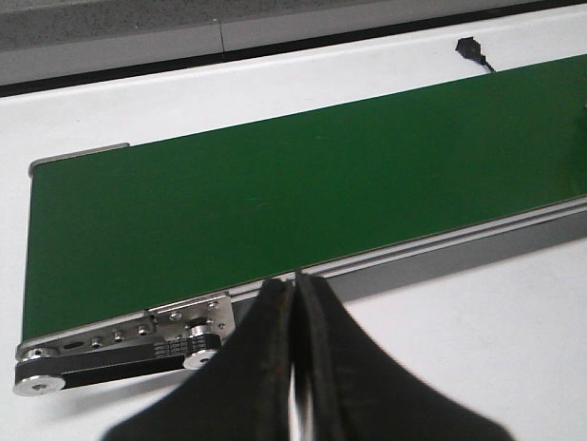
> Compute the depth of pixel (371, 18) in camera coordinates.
575 millimetres.
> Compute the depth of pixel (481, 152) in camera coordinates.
386 millimetres.
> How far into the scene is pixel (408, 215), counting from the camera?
346 millimetres.
